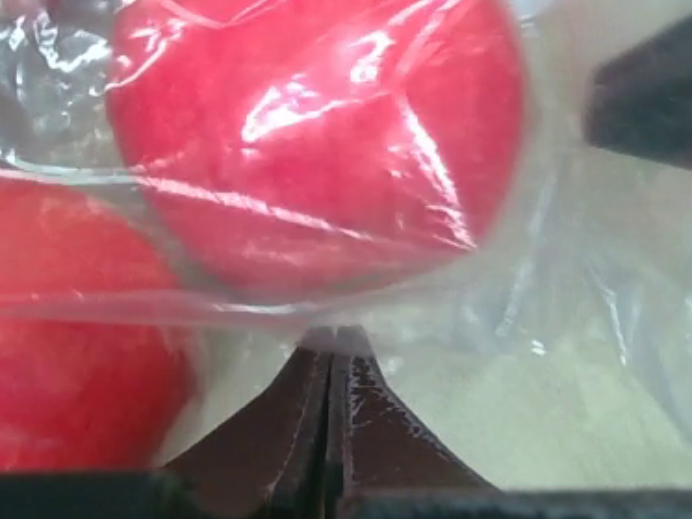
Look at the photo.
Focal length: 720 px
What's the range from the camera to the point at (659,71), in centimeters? Roughly 13.0 cm
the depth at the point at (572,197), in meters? Roughly 0.206 m
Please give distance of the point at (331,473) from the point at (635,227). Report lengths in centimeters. Roughly 16.2 cm
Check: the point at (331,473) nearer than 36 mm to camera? No
